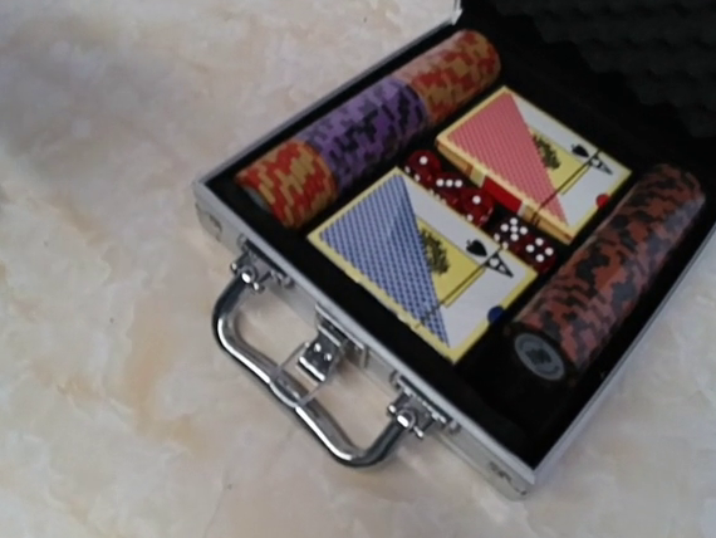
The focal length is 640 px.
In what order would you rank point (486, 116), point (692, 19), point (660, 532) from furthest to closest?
point (486, 116), point (692, 19), point (660, 532)

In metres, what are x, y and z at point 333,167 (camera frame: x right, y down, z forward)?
(-0.012, -0.048, 0.303)

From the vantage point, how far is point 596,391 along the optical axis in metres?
0.258

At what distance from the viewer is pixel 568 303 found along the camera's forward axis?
26.6 centimetres

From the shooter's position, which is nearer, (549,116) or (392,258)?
(392,258)

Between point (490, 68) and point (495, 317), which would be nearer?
point (495, 317)

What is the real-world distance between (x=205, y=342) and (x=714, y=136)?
0.944ft

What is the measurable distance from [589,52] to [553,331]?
0.184 metres

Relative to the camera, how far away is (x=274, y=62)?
0.400m

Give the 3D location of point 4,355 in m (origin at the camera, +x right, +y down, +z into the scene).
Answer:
(-0.167, 0.040, 0.278)

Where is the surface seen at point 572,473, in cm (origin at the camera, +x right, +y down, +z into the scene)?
(9.6, 9.1, 27.0)

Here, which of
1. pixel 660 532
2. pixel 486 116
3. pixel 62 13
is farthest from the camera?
pixel 62 13

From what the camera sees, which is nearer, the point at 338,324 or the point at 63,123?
the point at 338,324

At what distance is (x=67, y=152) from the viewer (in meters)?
0.347

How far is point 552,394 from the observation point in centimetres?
27.0

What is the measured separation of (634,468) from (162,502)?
0.210 metres

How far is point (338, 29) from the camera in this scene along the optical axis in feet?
1.390

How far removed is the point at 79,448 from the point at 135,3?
320 mm

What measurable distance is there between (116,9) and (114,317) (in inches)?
9.89

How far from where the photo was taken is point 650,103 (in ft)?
1.113

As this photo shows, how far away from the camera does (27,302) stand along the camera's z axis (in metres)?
0.294

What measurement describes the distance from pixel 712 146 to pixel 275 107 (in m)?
0.252

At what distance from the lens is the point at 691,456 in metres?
0.278
